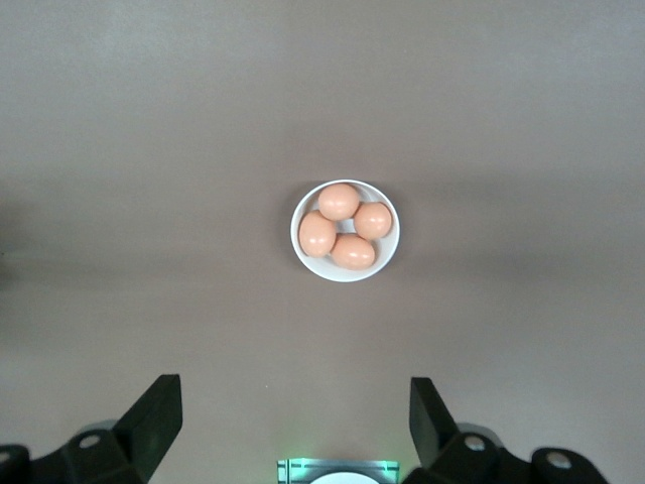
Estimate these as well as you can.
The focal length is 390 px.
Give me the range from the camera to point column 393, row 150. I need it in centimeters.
44.4 cm

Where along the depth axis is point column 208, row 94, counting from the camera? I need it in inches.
16.7 in

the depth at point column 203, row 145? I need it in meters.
0.445 m

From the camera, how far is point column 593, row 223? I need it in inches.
18.6 in

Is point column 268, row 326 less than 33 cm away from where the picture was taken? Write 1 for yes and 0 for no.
0

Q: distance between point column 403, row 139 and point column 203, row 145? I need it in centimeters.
22.8 cm

